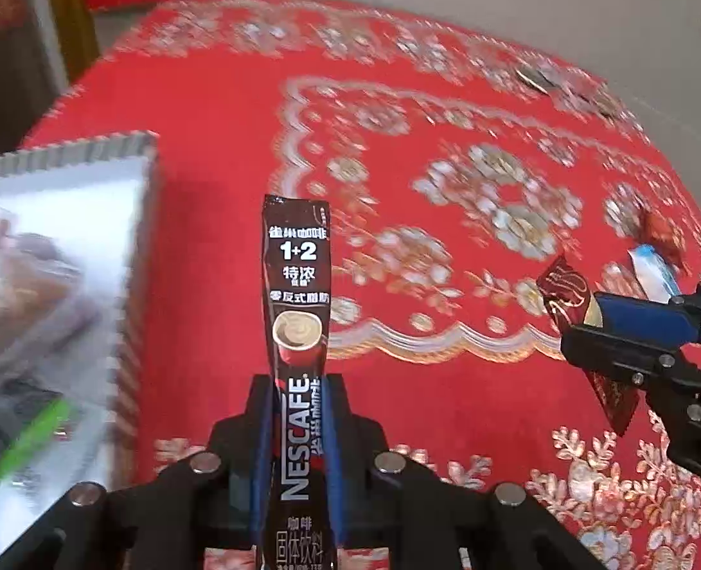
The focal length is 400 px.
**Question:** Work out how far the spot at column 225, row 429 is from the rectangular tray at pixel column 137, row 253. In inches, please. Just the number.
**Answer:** 4.6

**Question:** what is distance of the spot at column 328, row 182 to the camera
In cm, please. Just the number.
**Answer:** 25.9

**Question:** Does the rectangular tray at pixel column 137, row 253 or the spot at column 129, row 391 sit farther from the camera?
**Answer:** rectangular tray at pixel column 137, row 253

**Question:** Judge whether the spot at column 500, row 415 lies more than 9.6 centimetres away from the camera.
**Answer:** Yes.

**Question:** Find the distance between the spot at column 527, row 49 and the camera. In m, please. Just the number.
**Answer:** 0.568

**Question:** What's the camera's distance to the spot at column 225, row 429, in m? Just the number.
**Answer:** 0.089

